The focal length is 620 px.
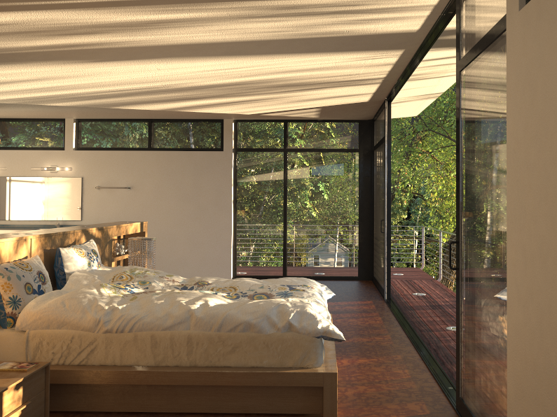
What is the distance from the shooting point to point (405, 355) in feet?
16.1

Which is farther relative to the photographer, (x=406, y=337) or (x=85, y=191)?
(x=85, y=191)

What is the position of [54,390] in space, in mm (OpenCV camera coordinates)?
(-1285, 1042, 3676)

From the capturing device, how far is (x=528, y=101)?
2.25 m

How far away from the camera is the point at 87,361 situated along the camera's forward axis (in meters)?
3.67

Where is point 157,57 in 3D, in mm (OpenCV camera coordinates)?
(-807, -1015, 4174)

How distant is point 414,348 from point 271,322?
2.00 metres

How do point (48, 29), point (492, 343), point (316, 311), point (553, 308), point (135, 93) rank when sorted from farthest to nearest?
point (135, 93) > point (316, 311) > point (48, 29) > point (492, 343) > point (553, 308)

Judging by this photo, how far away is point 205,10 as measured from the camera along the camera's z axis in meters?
3.34

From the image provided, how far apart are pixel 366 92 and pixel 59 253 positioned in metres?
3.79

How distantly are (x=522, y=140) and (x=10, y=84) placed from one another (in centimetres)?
349

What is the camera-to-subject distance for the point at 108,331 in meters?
3.66

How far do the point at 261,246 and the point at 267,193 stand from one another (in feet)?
2.72

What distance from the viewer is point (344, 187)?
955 cm

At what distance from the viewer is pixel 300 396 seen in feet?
11.7

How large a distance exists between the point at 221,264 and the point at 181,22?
6386 mm

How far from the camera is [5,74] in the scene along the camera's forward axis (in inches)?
161

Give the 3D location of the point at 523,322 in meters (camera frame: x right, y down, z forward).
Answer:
(0.93, 0.44, 2.32)

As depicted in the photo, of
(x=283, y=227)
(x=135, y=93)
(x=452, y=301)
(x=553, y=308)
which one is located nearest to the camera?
(x=553, y=308)

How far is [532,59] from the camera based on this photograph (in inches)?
86.6

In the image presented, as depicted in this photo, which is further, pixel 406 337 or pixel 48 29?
pixel 406 337

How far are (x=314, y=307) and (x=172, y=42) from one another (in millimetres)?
1877

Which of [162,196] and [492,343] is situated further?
[162,196]
